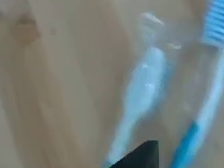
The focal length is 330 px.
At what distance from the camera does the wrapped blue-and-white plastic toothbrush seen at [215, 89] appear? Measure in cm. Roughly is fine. 13 centimetres
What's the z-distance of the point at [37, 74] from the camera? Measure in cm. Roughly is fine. 17 centimetres
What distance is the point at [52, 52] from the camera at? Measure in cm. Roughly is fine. 17 centimetres
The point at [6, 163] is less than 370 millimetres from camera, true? yes
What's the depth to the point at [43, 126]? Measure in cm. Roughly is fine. 17 centimetres
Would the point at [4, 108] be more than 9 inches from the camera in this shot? no
